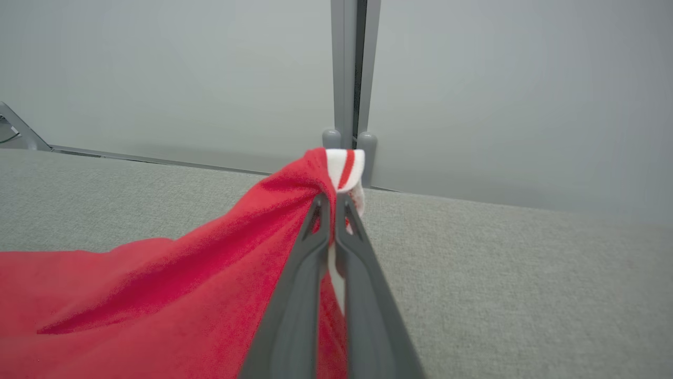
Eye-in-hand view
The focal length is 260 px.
closer one? the point at (552, 327) / the point at (401, 147)
Answer in a sentence. The point at (552, 327) is nearer the lens.
closer one? the point at (593, 239) / the point at (609, 177)
Answer in a sentence. The point at (593, 239) is nearer the lens.
closer one? the point at (65, 244) / the point at (319, 68)
Answer in a sentence. The point at (65, 244) is nearer the lens.
